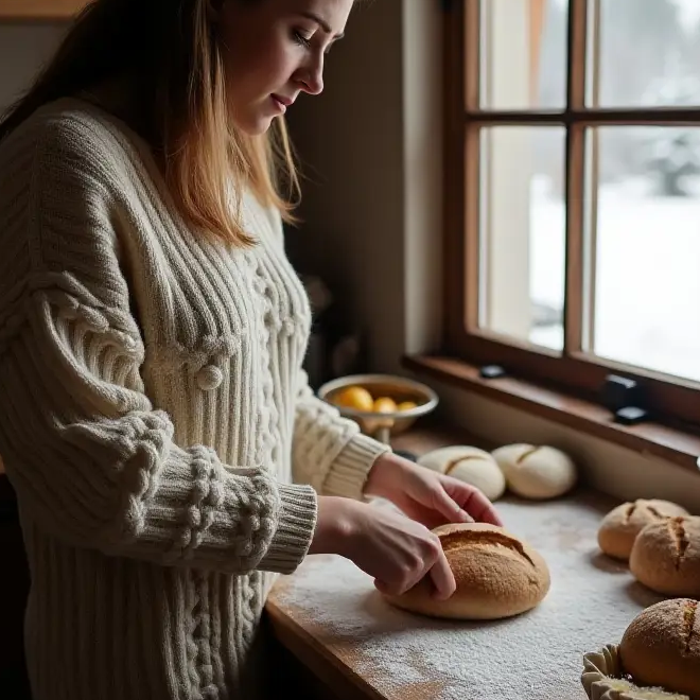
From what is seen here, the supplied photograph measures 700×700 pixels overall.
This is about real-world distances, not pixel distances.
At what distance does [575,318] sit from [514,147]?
1.29 feet

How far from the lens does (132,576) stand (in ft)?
4.05

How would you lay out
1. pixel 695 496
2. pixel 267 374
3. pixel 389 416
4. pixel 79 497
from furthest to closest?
1. pixel 389 416
2. pixel 695 496
3. pixel 267 374
4. pixel 79 497

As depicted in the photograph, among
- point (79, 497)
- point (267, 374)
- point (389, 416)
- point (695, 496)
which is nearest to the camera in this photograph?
point (79, 497)

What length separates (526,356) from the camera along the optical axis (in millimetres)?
2012

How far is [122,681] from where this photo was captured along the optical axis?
4.11 feet

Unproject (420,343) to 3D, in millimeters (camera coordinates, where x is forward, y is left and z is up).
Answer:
(2214, -131, 13)

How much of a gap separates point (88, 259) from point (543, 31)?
1.21 metres

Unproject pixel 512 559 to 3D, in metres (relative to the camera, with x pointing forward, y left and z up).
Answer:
(1.36, -0.18, -0.24)

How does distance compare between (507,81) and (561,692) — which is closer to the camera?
(561,692)

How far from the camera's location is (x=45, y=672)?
1307 mm

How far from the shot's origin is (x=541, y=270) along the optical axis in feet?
7.05

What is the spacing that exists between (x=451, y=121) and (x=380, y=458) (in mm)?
820

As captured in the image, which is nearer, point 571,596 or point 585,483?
point 571,596

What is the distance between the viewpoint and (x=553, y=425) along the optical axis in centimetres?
187

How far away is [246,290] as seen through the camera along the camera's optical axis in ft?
4.24

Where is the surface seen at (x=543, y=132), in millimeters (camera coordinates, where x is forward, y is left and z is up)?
(2027, -331, 373)

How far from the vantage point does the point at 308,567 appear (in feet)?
4.98

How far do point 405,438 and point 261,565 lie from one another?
874 mm

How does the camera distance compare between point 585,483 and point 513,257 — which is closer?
point 585,483

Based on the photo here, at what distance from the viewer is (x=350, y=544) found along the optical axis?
125cm

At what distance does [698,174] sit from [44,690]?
1.14 metres

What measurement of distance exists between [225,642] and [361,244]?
1.13 meters
